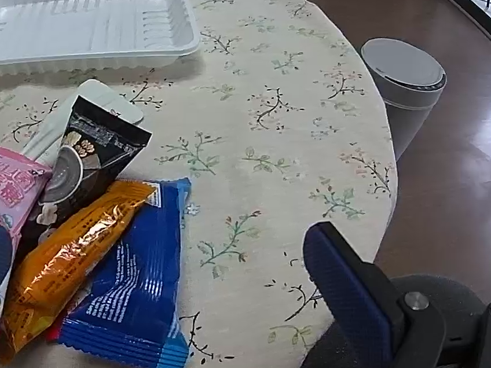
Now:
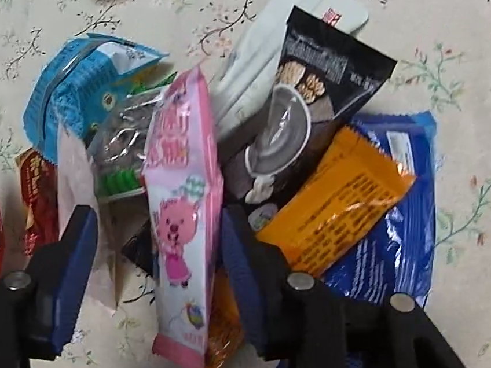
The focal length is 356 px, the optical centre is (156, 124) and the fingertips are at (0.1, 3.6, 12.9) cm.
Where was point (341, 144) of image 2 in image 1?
[107, 189]
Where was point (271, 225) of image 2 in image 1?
[53, 237]
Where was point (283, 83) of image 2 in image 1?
[65, 145]
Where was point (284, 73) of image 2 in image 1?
[66, 139]
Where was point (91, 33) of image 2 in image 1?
out of view
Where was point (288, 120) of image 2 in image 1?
[67, 168]
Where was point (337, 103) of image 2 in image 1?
[104, 159]
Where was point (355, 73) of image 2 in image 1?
[118, 140]
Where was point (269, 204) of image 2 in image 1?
[53, 226]
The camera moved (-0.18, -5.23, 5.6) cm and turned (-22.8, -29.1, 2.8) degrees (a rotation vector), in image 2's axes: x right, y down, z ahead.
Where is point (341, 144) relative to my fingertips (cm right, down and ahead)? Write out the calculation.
Same point in image 1: (107, 189)
Lens distortion: noticeable, but triangulation still works here
Without the rotation = (107, 189) rotated by (22.8, 29.1, -2.8) degrees = (297, 39)
Parallax in y = 39 − 144 = -105 px
Pixels from centre = 39 − 124 = -85 px
Depth = (focal length × move down − pixels from centre × move ahead) / parallax = (356 × (-5.23) − (-85) × 5.6) / (-105) = (-1861.88 − (-476)) / (-105) = -1385.88 / (-105) = 13.2 cm
Right of the camera ≈ 7.6 cm
Down from the camera ≈ 0.8 cm
From the fingertips = (right, down, depth) − fingertips = (7.6, 0.8, 13.2) − (0.1, 3.6, 12.9) = (7.5, -2.8, 0.3) cm
Between the fingers? no
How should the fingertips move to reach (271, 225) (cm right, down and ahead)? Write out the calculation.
Same point in image 1: (53, 237)
Lens distortion: noticeable, but triangulation still works here
Without the rotation = (53, 237) rotated by (22.8, 29.1, -2.8) degrees = (243, 88)
Parallax in y = 88 − 225 = -137 px
Pixels from centre = 88 − 124 = -36 px
Depth = (focal length × move down − pixels from centre × move ahead) / parallax = (356 × (-5.23) − (-36) × 5.6) / (-137) = (-1861.88 − (-201.6)) / (-137) = -1660.28 / (-137) = 12.1 cm
Right of the camera ≈ 4.2 cm
Down from the camera ≈ 3.7 cm
From the fingertips = (right, down, depth) − fingertips = (4.2, 3.7, 12.1) − (0.1, 3.6, 12.9) = (4.1, 0.1, -0.8) cm
Between the fingers? maybe
